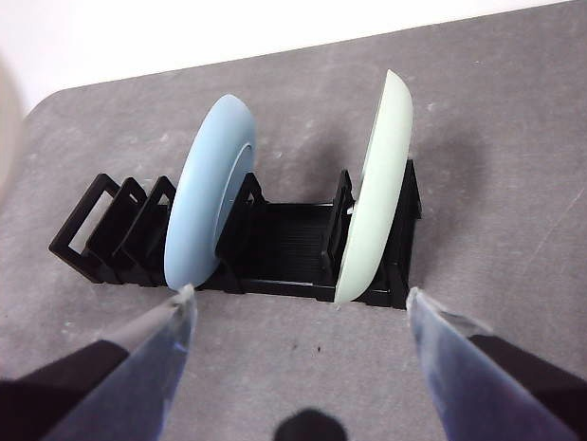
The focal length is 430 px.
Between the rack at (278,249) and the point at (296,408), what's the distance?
0.173 m
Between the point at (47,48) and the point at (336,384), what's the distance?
0.904 m
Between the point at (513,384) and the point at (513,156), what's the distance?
0.442 m
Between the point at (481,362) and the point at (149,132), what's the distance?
0.736 m
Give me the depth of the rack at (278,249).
0.486 m
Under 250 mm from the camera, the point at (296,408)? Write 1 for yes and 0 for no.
0
